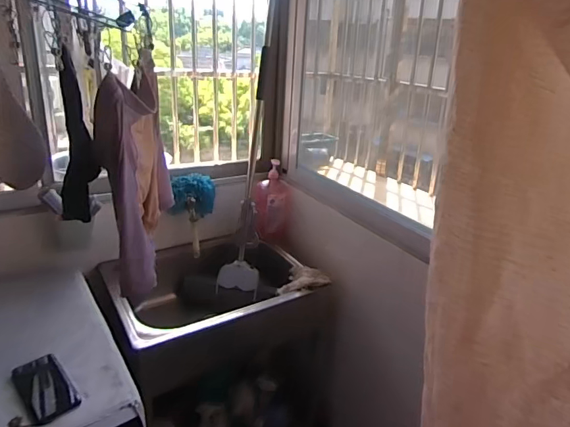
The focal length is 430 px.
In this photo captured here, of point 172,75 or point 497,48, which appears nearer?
point 497,48

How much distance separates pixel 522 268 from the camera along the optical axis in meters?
0.343

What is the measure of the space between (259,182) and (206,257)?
32.2 cm

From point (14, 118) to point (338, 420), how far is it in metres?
1.341

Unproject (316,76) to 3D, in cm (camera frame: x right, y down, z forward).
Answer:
(17.5, -74.9, 228.2)

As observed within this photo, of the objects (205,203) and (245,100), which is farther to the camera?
(245,100)

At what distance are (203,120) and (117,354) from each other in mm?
1319

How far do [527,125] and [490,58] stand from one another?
0.064 m

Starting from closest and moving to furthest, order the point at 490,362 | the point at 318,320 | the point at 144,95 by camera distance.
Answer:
the point at 490,362 < the point at 144,95 < the point at 318,320

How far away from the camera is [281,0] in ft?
4.568

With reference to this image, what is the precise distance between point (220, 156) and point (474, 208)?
6.050ft

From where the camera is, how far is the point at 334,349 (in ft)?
5.073

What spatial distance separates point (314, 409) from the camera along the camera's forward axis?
151.0 centimetres

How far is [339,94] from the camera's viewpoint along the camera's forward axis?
7.474 feet

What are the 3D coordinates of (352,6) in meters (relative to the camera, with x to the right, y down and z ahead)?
(0.341, -1.051, 2.090)

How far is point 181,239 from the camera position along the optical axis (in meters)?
1.694

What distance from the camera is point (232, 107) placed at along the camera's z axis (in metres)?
2.062

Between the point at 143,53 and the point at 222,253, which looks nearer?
the point at 143,53

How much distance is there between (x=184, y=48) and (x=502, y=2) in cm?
177.7

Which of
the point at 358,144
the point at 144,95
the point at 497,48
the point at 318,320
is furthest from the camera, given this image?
the point at 358,144

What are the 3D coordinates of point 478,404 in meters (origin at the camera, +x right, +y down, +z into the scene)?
(0.170, 0.167, 0.377)

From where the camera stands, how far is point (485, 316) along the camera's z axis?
13.93 inches

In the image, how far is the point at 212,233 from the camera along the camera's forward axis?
56.33 inches
